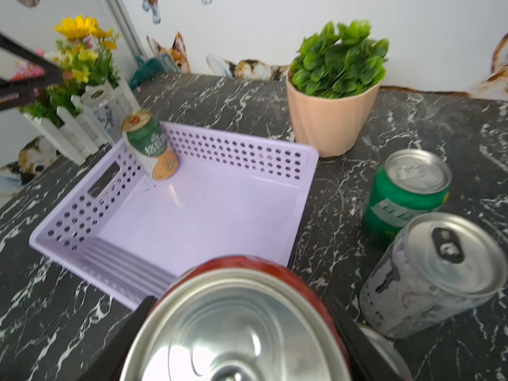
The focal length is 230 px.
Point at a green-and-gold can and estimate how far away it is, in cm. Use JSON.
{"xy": [143, 133], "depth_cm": 38.0}
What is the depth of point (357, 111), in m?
0.33
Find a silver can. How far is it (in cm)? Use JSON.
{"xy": [441, 271], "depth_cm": 14.9}
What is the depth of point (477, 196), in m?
0.32
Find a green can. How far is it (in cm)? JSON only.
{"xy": [413, 176], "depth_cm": 22.6}
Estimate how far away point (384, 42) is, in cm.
30.9
